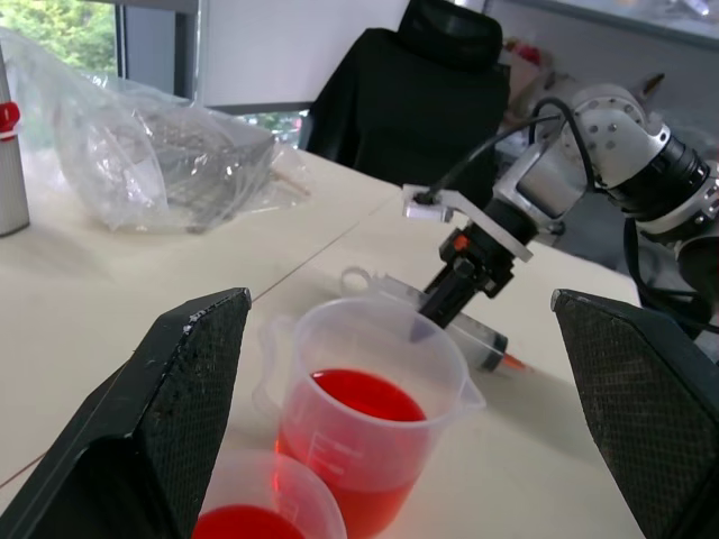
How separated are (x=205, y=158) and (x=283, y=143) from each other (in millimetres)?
149

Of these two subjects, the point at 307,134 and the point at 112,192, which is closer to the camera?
the point at 112,192

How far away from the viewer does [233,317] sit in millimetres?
91

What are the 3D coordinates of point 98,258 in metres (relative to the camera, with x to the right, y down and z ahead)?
(-0.236, -0.013, 0.396)

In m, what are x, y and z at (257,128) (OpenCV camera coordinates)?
(-0.130, -0.184, 0.562)

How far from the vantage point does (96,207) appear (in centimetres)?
37.5

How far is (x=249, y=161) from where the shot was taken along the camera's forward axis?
509 millimetres

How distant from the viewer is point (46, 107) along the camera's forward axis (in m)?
0.359

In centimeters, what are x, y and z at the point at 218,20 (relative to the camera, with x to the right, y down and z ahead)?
(-29.5, -52.8, 91.4)

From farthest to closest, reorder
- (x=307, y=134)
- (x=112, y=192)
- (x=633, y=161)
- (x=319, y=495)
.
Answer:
(x=307, y=134) > (x=112, y=192) > (x=633, y=161) > (x=319, y=495)

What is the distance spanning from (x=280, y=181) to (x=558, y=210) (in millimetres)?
354

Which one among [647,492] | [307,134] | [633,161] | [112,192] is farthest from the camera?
[307,134]

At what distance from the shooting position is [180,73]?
91.7 cm

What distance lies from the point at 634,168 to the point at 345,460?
10.82 inches

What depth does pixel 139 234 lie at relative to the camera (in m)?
0.440

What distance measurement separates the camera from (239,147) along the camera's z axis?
0.493m

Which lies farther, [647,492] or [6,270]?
[6,270]

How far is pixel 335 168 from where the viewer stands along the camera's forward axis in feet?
2.398

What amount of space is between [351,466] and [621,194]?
272mm

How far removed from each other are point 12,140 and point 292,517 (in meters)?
0.381

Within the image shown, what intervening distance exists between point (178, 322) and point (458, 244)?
29.8cm

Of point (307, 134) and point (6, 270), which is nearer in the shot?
point (6, 270)

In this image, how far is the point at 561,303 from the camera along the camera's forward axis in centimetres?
9.7
